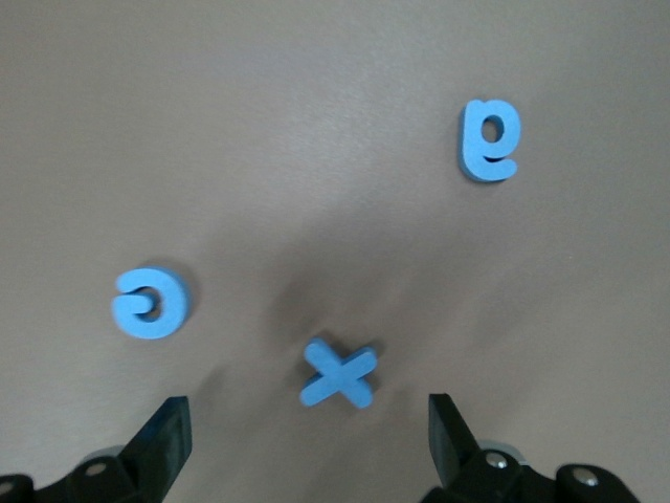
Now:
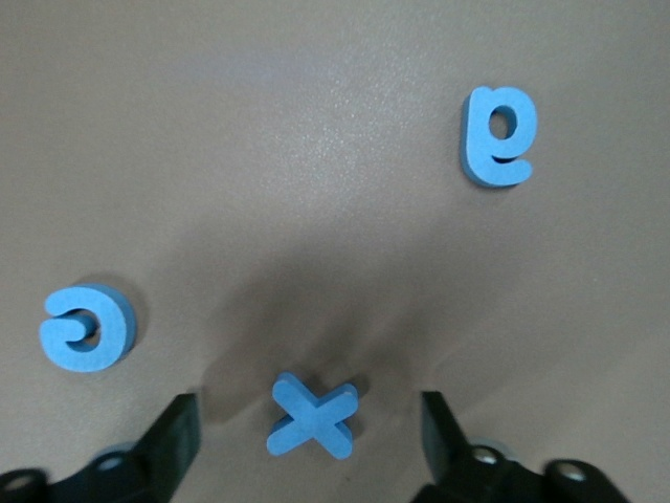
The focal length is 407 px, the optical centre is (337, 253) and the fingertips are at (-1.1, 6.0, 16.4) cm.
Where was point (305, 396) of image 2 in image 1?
[332, 357]
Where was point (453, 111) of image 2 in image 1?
[452, 119]
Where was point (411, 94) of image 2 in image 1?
[417, 106]
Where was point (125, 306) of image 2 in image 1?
[183, 284]
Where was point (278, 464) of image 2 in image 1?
[310, 413]
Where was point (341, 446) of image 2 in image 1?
[363, 398]
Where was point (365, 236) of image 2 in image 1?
[380, 223]
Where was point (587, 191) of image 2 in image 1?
[563, 184]
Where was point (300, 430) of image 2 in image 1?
[328, 384]
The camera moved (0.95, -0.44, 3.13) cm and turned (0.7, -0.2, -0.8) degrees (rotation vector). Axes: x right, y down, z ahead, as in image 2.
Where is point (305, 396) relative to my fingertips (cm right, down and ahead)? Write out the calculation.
In image 1: (332, 357)
Lens distortion: small
Without the rotation = (332, 357) rotated by (-0.7, 0.2, 0.8) degrees = (332, 362)
Shift in y = 362 − 396 = -34 px
Pixels from centre = 362 − 253 = 109 px
Depth = (focal length × move down − pixels from centre × move ahead) ÷ shift = (407 × (-0.44) − 109 × 3.13) ÷ (-34) = (-179.08 − 341.17) ÷ (-34) = -520.25 ÷ (-34) = 15.3 cm
Right of the camera = (x − centre x) × depth ÷ focal length = (305 − 337) × 15.3 ÷ 407 = -1.2 cm
Down from the camera = (y − centre y) × depth ÷ focal length = (396 − 253) × 15.3 ÷ 407 = 5.4 cm
Offset = (right, down, depth) − fingertips = (-1.2, 5.4, 15.3) − (-1.1, 6.0, 16.4) = (-0.1, -0.6, -1.1) cm
Would the fingertips close on that exact spot? yes
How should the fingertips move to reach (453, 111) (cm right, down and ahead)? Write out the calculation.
In image 1: (452, 119)
Lens distortion: small
Without the rotation = (452, 119) rotated by (-0.7, 0.2, 0.8) degrees = (455, 126)
Shift in y = 126 − 111 = 15 px
Pixels from centre = 126 − 253 = -127 px
Depth = (focal length × move down − pixels from centre × move ahead) ÷ shift = (407 × (-0.44) − (-127) × 3.13) ÷ 15 = (-179.08 − (-397.51)) ÷ 15 = 218.43 ÷ 15 = 14.6 cm
Right of the camera = (x − centre x) × depth ÷ focal length = (453 − 337) × 14.6 ÷ 407 = 4.2 cm
Down from the camera = (y − centre y) × depth ÷ focal length = (111 − 253) × 14.6 ÷ 407 = -5.1 cm
Offset = (right, down, depth) − fingertips = (4.2, -5.1, 14.6) − (-1.1, 6.0, 16.4) = (5.3, -11.1, -1.8) cm
Would the fingertips close on that exact spot? no
